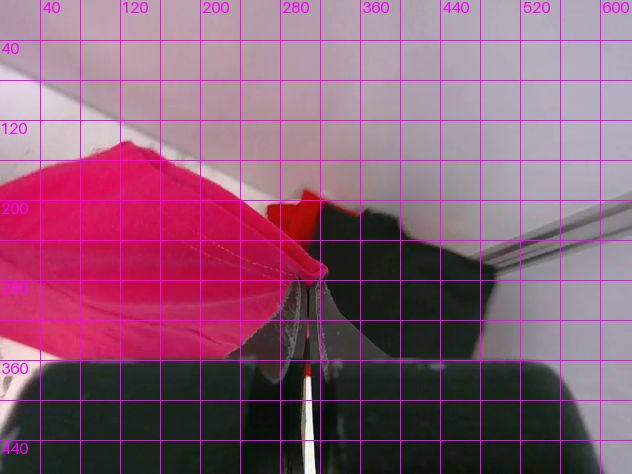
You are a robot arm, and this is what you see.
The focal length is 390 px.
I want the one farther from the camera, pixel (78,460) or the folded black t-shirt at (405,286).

The folded black t-shirt at (405,286), I'd say.

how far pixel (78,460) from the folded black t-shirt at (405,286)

Just about 17.0 in.

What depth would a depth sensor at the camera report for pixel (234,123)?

That's 17.6 in.

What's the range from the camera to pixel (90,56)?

The camera is 16.4 in from pixel (90,56).

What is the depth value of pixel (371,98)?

It's about 14.3 in away.

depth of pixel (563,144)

Estimated at 13.7 in.

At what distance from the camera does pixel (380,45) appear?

Estimated at 12.5 in.

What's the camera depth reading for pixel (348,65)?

Approximately 13.4 in.

